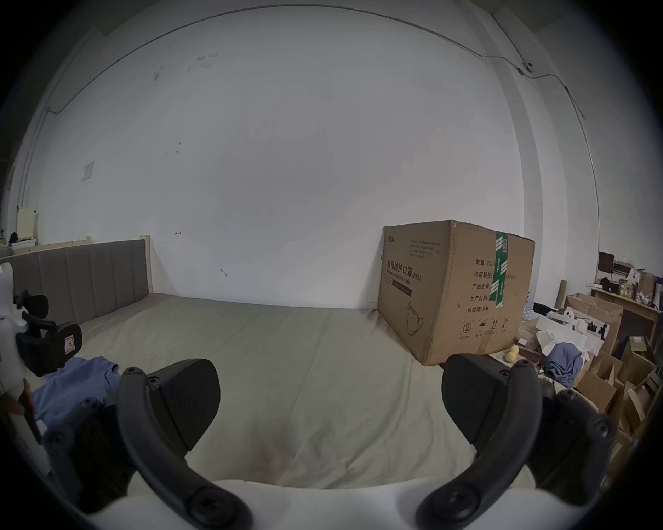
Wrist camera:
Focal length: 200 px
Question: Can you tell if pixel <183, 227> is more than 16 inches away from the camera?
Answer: yes

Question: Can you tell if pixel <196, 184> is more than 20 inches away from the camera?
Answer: yes

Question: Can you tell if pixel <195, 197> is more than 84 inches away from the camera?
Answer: no

